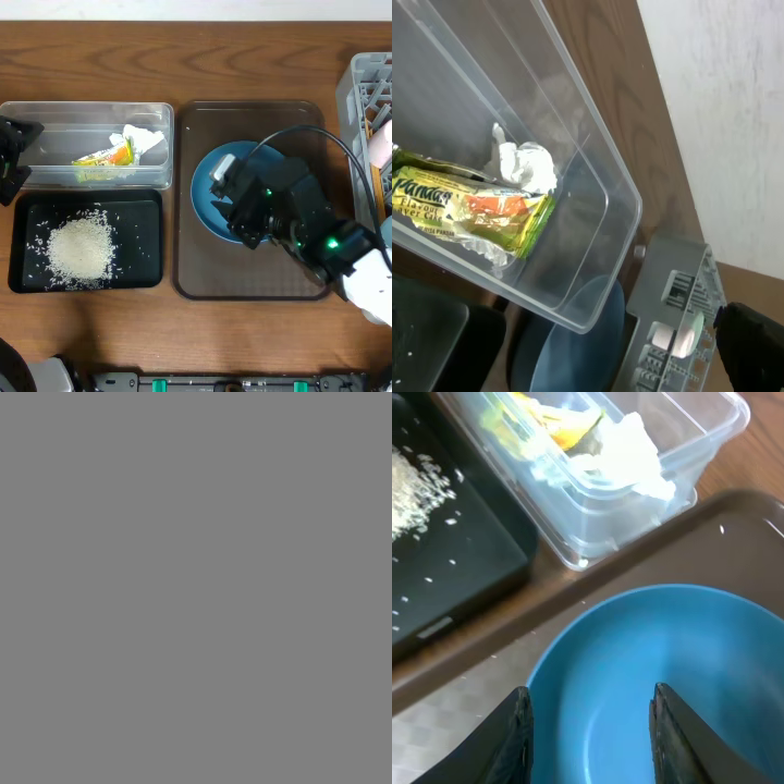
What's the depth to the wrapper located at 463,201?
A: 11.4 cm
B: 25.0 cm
B
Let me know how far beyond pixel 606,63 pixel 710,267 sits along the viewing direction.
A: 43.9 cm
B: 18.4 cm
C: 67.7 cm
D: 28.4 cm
D
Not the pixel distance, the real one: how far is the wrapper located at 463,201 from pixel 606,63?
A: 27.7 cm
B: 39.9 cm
A
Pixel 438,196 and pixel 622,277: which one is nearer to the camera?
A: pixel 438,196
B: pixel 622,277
A
